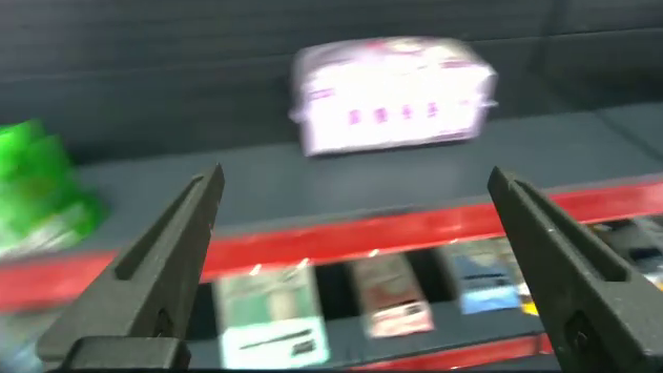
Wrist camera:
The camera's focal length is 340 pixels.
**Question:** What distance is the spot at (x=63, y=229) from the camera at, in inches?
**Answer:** 12.9

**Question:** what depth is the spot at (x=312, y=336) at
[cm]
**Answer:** 63.0

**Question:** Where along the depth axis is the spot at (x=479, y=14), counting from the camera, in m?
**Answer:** 0.556

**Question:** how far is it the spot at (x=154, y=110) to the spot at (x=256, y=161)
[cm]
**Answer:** 22.5

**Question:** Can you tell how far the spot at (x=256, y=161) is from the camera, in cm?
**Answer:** 42.4

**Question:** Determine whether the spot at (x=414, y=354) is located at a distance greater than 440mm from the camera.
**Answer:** yes

